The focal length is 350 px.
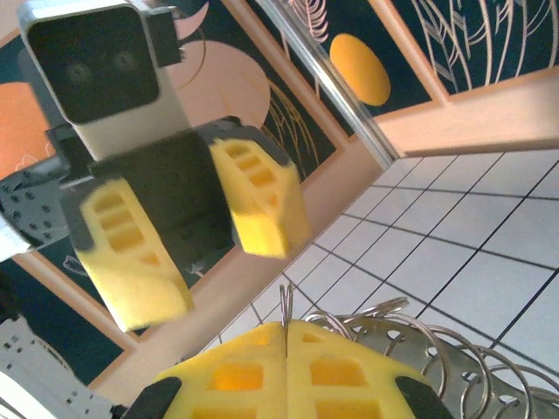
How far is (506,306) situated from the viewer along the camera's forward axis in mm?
362

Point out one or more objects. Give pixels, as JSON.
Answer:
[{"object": "keyring", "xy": [410, 335]}]

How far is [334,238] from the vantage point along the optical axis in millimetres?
758

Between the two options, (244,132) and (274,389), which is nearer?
(274,389)

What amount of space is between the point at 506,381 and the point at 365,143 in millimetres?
673

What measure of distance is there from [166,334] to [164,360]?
2.61 inches

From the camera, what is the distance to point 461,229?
0.502m

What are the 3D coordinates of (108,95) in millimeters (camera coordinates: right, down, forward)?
(-74, -51, 148)

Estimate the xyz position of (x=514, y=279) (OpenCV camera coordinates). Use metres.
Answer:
(0.261, 0.074, 0.379)

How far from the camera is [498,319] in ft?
1.171

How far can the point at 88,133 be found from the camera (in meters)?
0.153

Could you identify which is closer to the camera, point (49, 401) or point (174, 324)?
point (49, 401)

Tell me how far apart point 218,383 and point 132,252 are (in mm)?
62

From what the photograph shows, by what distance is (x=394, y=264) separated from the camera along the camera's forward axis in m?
0.545

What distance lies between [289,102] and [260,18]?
0.197m

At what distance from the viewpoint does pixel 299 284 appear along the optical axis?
2.331 ft

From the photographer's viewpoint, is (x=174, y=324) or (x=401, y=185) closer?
(x=401, y=185)

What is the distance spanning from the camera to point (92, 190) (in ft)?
0.458
